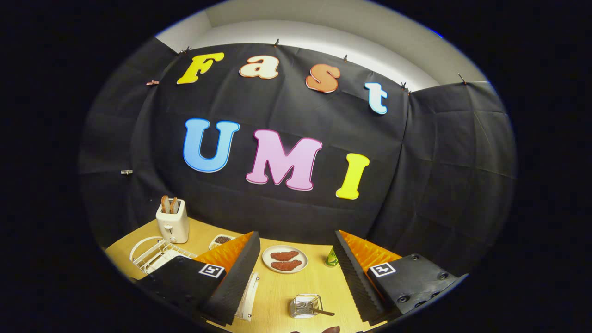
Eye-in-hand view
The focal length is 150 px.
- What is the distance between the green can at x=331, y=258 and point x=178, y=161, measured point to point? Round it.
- About 37 inches.
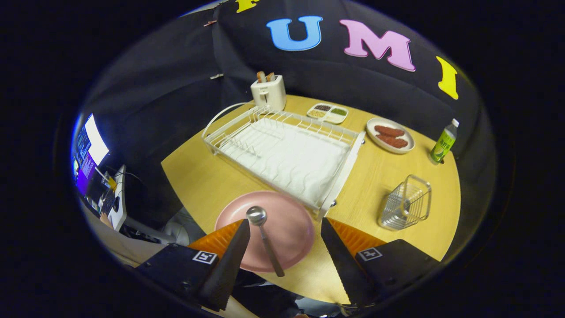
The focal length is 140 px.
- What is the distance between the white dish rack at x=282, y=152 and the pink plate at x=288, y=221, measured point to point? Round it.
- About 9 inches.
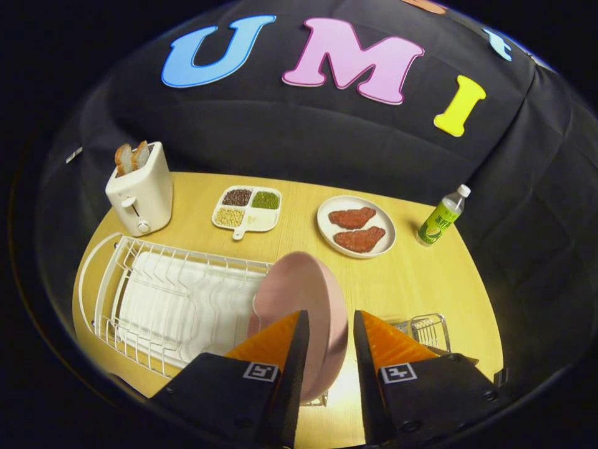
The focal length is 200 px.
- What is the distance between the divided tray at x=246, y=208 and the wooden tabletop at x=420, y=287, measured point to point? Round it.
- About 17 inches.
